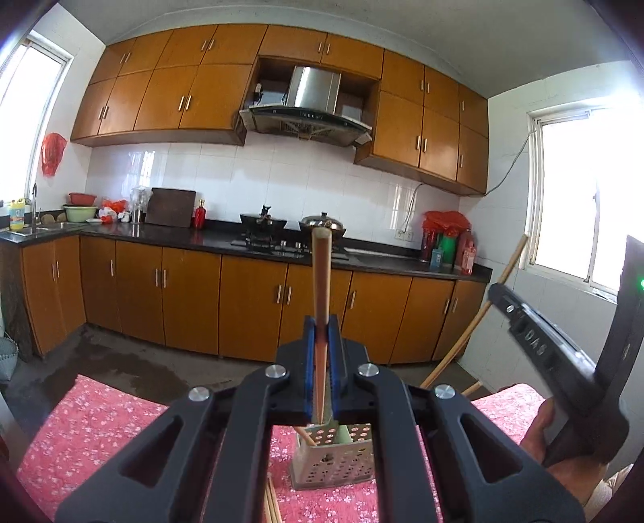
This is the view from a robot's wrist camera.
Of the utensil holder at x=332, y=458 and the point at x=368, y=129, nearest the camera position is the utensil holder at x=332, y=458.
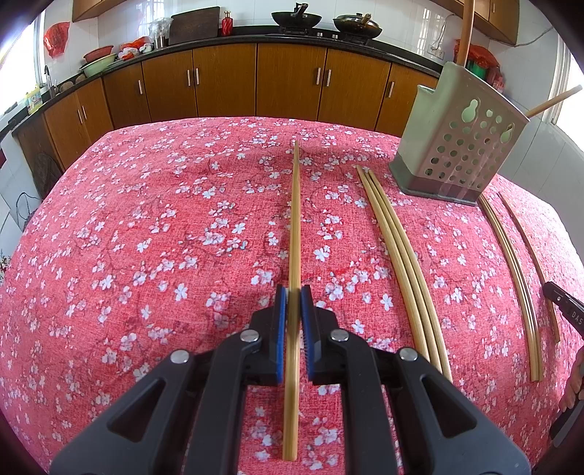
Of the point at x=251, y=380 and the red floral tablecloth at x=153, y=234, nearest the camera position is the point at x=251, y=380.
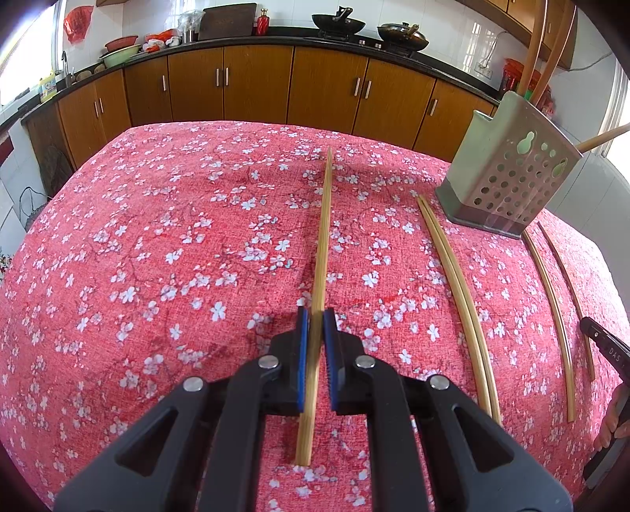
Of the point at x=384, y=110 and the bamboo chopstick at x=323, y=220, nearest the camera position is the bamboo chopstick at x=323, y=220.
